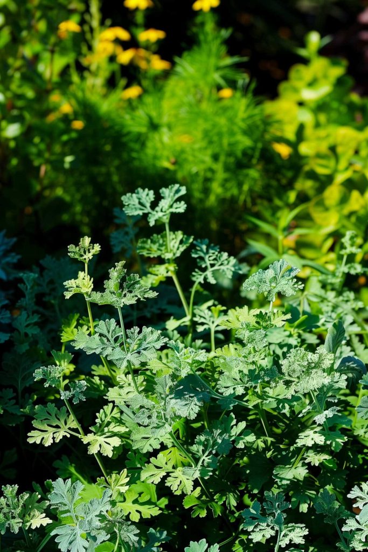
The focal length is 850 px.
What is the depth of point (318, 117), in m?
1.046
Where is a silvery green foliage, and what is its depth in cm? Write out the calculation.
Pixel: (116, 345)
Opposite edges: (73, 341), (165, 342)
Size in pixels = √((165 - 73)² + (342 - 341)²) = 92 px
True size ≈ 6.2 cm
Depth = focal length · true size / size in pixels = 850 · 6.2 / 92 = 57.3 cm
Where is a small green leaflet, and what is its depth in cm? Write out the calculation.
Pixel: (121, 289)
Opposite edges: (88, 296), (155, 291)
Size in pixels = √((155 - 88)² + (296 - 291)²) = 67 px
True size ≈ 4.5 cm
Depth = focal length · true size / size in pixels = 850 · 4.5 / 67 = 57.1 cm
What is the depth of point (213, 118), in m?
0.897
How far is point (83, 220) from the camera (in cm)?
100.2
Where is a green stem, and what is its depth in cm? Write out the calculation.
Pixel: (175, 274)
Opposite edges: (165, 223), (188, 317)
Size in pixels = √((188 - 165)² + (317 - 223)²) = 97 px
True size ≈ 7.7 cm
Depth = focal length · true size / size in pixels = 850 · 7.7 / 97 = 67.5 cm
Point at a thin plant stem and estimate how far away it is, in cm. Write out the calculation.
Pixel: (92, 332)
Opposite edges: (84, 262), (115, 384)
Size in pixels = √((115 - 84)² + (384 - 262)²) = 126 px
True size ≈ 9.2 cm
Depth = focal length · true size / size in pixels = 850 · 9.2 / 126 = 62.1 cm
